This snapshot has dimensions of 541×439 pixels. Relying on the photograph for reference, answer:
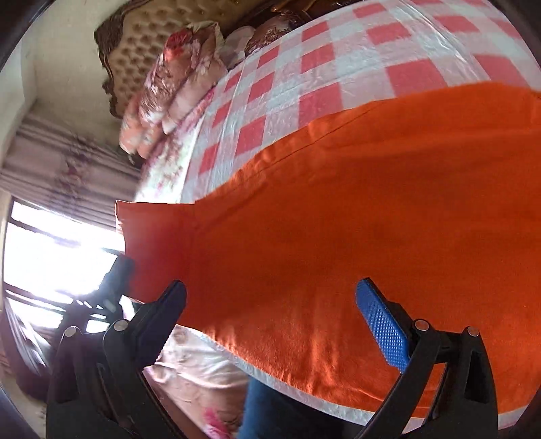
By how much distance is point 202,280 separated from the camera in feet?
0.713

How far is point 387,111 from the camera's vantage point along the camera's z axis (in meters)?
0.114

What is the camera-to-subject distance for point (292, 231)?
0.158 metres

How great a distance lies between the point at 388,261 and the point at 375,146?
0.075 m

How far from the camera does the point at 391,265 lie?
104 millimetres

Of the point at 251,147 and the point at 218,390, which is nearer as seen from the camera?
the point at 251,147

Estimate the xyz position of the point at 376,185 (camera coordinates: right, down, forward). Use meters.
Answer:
(0.066, -0.025, 0.119)

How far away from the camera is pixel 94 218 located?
5.559ft

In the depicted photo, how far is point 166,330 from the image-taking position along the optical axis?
0.073 m

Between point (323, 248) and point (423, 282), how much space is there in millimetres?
70

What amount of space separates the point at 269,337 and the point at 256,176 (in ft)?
0.469

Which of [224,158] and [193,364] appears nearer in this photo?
[224,158]

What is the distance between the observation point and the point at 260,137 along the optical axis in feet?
0.720

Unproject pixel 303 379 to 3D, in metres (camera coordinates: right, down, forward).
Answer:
(0.021, 0.109, 0.115)

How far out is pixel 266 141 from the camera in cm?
20.9

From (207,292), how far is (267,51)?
40.5 cm

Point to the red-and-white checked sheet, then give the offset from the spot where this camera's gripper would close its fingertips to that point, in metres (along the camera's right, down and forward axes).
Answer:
(324, 70), offset (0.055, -0.206, 0.048)

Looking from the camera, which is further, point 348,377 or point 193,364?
point 193,364
